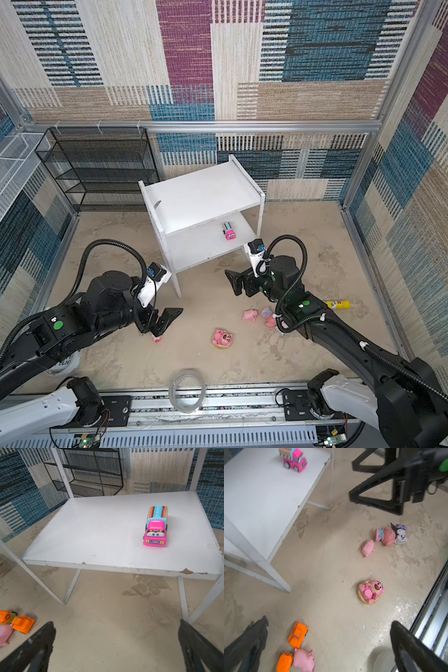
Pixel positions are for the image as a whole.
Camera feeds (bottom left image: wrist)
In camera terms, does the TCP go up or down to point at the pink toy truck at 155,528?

up

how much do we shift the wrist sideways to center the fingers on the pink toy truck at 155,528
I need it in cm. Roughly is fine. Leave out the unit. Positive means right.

5

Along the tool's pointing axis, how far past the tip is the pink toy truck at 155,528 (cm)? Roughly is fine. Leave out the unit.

10

